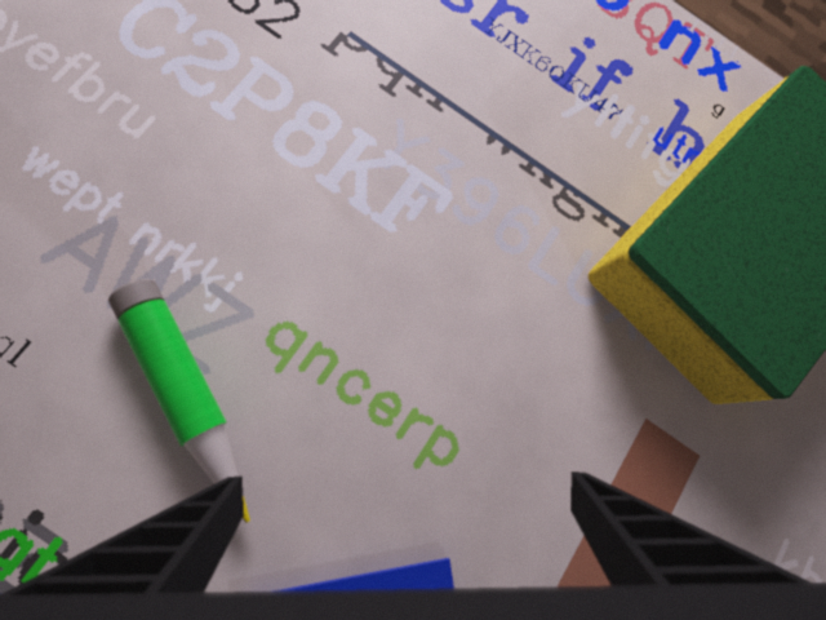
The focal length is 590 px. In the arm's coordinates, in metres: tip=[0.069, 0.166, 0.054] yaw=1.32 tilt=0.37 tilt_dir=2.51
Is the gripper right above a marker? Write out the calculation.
Marker: at (174, 377)
Spot straight below the gripper: (387, 480)
Error right in the picture: about -0.071 m
Error up in the picture: about 0.035 m
Picture right, in the arm's axes = (cos(yaw), sin(yaw)) = (cos(1.32), sin(1.32)) = (0.248, 0.969)
Picture up, in the arm's axes = (-sin(yaw), cos(yaw)) = (-0.969, 0.248)
Move = error right * picture right + error up * picture up = -0.071 * (0.248, 0.969) + 0.035 * (-0.969, 0.248) = (-0.052, -0.060) m
New position = tip + move = (0.069, 0.166) + (-0.052, -0.060) = (0.017, 0.106) m
Distance to move = sqrt((-0.052)^2 + (-0.060)^2) = 0.079 m
Lined up (within 0.02 m)? 0.079 >= 0.02, so no
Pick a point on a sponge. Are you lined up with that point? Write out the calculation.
Sponge: at (736, 253)
Spot straight below the gripper: (387, 480)
Error right in the picture: about 0.118 m
Error up in the picture: about 0.077 m
Picture right, in the arm's axes = (cos(yaw), sin(yaw)) = (cos(1.32), sin(1.32)) = (0.248, 0.969)
Picture up, in the arm's axes = (-sin(yaw), cos(yaw)) = (-0.969, 0.248)
Move = error right * picture right + error up * picture up = 0.118 * (0.248, 0.969) + 0.077 * (-0.969, 0.248) = (-0.045, 0.133) m
New position = tip + move = (0.069, 0.166) + (-0.045, 0.133) = (0.024, 0.299) m
Distance to move = sqrt((-0.045)^2 + 0.133^2) = 0.140 m
Lined up (within 0.02 m)? 0.140 >= 0.02, so no
